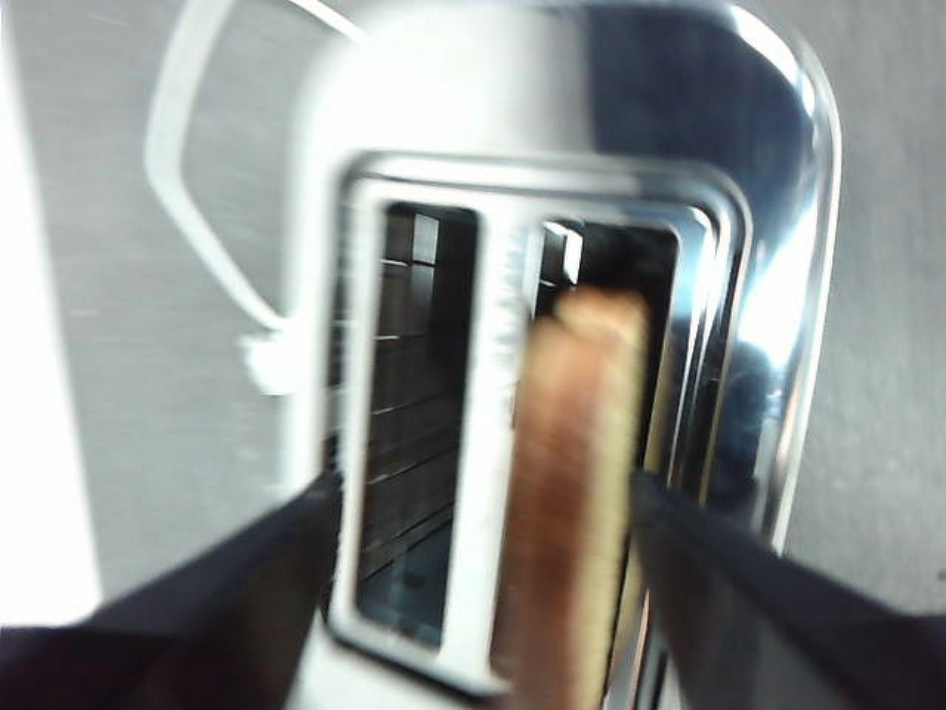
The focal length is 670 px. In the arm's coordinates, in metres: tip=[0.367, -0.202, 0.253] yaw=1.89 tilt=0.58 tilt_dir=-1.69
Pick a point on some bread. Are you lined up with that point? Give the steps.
Bread: pixel (575, 474)
Spot straight below the gripper: (592, 431)
Gap right in the picture ≈ -0.004 m
Gap up in the picture ≈ -0.012 m
Picture right, in the arm's axes = (cos(yaw), sin(yaw)) = (cos(1.89), sin(1.89)) = (-0.314, 0.949)
Picture up, in the arm's axes = (-sin(yaw), cos(yaw)) = (-0.949, -0.314)
Move = gap right · picture right + gap up · picture up = -0.004 · (-0.314, 0.949) + (-0.012) · (-0.949, -0.314) = (0.013, 0.000) m
Goal = tip + move = (0.367, -0.202) + (0.013, 0.000) = (0.380, -0.202) m
Distance to move = √(0.013² + 0.000²) = 0.013 m
Lined up (within 0.02 m)? 0.013 < 0.02, so yes
